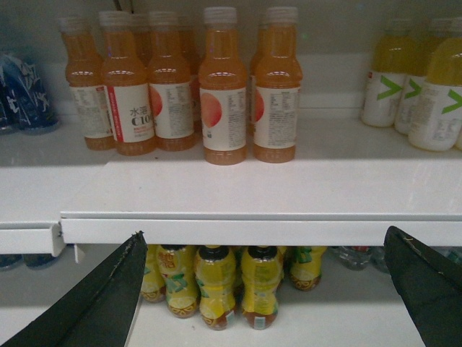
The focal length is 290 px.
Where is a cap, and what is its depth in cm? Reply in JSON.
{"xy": [214, 14], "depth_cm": 33.6}
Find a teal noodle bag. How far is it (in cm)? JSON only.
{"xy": [26, 93], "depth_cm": 51.3}
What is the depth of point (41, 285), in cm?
60.3
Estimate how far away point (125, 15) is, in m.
0.376
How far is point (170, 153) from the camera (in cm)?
44.5
